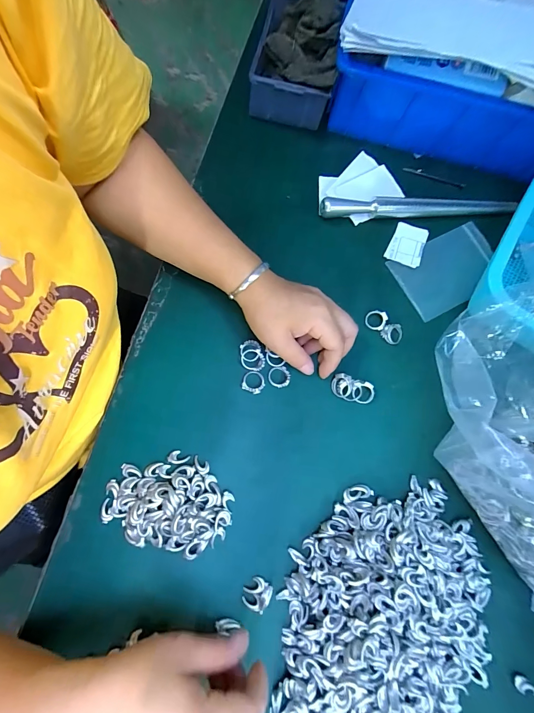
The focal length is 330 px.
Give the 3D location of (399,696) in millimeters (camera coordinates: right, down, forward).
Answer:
(99, 261, 276)

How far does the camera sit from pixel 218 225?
31.1cm

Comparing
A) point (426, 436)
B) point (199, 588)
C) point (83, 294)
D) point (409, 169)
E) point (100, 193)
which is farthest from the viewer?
point (409, 169)

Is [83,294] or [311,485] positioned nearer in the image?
[83,294]

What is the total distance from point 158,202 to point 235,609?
365mm

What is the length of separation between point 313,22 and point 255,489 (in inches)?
21.08

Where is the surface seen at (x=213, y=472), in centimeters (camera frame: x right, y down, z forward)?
(-5.4, 11.1, 31.7)

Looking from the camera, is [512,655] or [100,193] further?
[512,655]

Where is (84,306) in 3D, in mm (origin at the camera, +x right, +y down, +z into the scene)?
(-128, -35, 216)

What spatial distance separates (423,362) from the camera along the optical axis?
1.201 ft

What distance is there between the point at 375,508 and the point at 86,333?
29.4 centimetres

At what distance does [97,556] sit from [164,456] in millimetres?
102

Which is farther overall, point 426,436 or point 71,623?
point 426,436

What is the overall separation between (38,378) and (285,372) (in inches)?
8.66

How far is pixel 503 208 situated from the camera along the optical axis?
1.365 ft

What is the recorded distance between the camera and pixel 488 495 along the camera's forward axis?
1.024 ft

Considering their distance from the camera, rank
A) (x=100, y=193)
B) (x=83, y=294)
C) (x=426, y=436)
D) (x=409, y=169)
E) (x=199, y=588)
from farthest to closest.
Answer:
1. (x=409, y=169)
2. (x=426, y=436)
3. (x=199, y=588)
4. (x=100, y=193)
5. (x=83, y=294)

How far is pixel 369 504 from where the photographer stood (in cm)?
32.9

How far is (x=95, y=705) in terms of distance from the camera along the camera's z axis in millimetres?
206

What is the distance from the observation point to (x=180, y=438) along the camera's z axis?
0.320m

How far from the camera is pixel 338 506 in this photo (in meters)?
0.325

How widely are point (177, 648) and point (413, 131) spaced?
0.556 metres

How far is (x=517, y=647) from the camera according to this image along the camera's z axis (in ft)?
1.074
